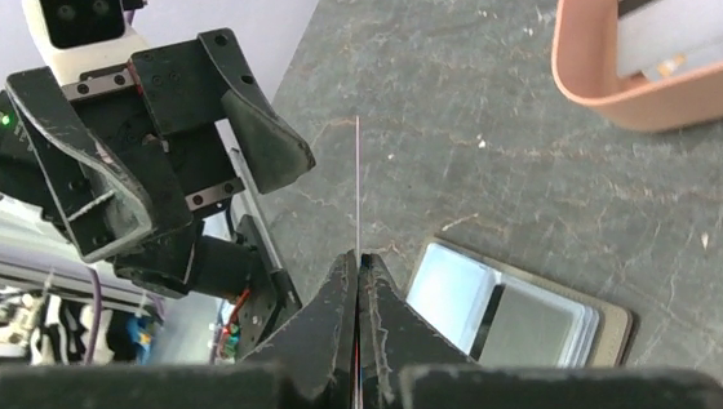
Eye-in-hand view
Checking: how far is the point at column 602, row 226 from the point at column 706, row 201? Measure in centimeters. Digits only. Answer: 4.9
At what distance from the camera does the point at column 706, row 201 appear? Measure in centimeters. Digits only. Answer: 23.0
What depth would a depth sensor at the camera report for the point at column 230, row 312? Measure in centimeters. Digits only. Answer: 64.9
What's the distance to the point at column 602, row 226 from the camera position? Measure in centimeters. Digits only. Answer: 26.9
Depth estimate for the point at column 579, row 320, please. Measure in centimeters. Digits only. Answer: 25.1
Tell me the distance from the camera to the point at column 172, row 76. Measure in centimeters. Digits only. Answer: 30.7
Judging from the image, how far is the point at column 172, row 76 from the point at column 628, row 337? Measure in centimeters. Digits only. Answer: 26.3
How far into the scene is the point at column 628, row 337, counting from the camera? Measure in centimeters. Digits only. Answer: 23.9
